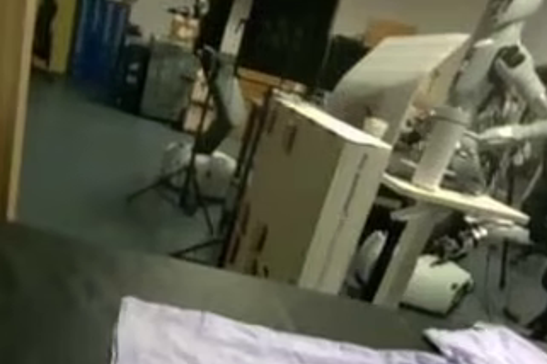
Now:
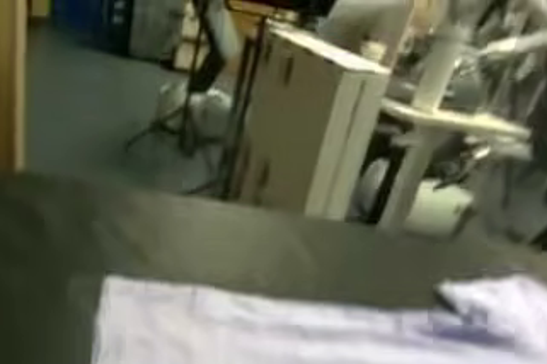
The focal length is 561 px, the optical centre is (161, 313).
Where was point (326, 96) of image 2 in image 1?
[327, 166]
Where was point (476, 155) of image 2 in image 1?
[475, 234]
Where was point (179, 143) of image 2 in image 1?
[181, 202]
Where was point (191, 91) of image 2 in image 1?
[196, 151]
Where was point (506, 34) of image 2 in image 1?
[505, 121]
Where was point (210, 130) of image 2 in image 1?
[212, 190]
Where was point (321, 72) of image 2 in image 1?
[323, 143]
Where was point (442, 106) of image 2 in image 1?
[442, 184]
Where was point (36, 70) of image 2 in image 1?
[47, 122]
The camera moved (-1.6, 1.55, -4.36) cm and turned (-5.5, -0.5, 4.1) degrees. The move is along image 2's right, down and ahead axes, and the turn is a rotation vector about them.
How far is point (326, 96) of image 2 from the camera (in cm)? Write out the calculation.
Same point in image 1: (327, 166)
Lens distortion: small
Without the rotation = (327, 166) rotated by (5.5, 0.5, -4.1) degrees = (324, 94)
Parallax in x = 324 - 326 = -2 px, too small to triangulate
Depth by eye ≈ 128.9 cm
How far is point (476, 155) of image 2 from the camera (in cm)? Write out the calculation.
Same point in image 1: (475, 234)
Lens distortion: small
Without the rotation = (475, 234) rotated by (5.5, 0.5, -4.1) degrees = (479, 154)
Parallax in x = 479 - 476 = 3 px, too small to triangulate
Depth by eye ≈ 208.7 cm
